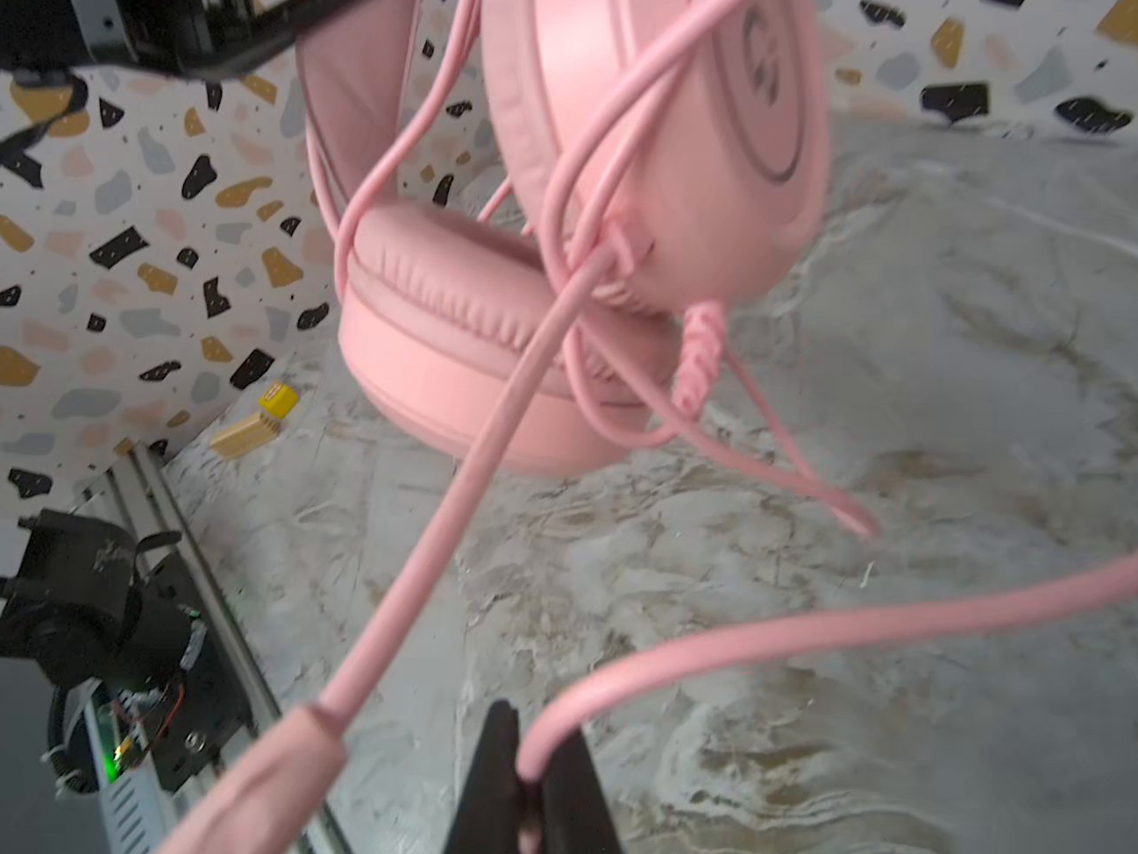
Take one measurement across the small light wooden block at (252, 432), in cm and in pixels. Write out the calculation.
Real span ~ 7.0 cm
Edges: (213, 451), (276, 421)
Span in pixels = sqrt((276 - 213)**2 + (451 - 421)**2) = 70 px
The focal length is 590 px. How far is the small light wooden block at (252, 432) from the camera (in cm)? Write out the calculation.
Distance = focal length * real span / span in pixels = 590 * 7.0 / 70 = 59.0 cm
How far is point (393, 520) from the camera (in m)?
0.492
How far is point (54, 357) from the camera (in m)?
0.626
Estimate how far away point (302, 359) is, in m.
0.686
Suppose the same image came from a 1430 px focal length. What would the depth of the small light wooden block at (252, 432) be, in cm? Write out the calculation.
Distance = focal length * real span / span in pixels = 1430 * 7.0 / 70 = 143.0 cm
